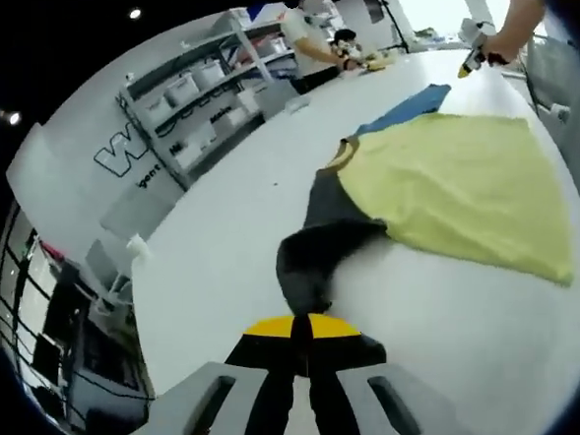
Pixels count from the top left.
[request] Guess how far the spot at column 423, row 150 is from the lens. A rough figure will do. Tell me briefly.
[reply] Estimated at 0.3 meters.
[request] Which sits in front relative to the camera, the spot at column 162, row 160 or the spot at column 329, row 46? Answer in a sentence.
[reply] The closer one is the spot at column 329, row 46.
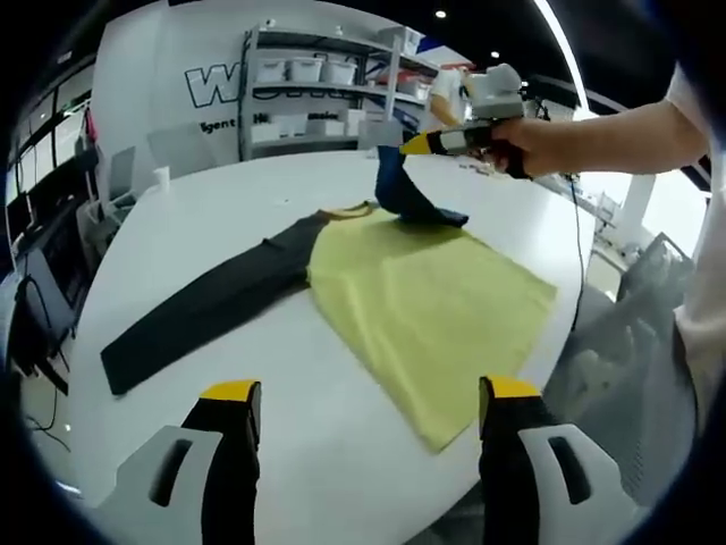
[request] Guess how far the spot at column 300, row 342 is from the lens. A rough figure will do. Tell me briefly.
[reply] Estimated at 0.2 meters.
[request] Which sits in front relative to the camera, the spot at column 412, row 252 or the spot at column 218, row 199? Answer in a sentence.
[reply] The closer one is the spot at column 412, row 252.
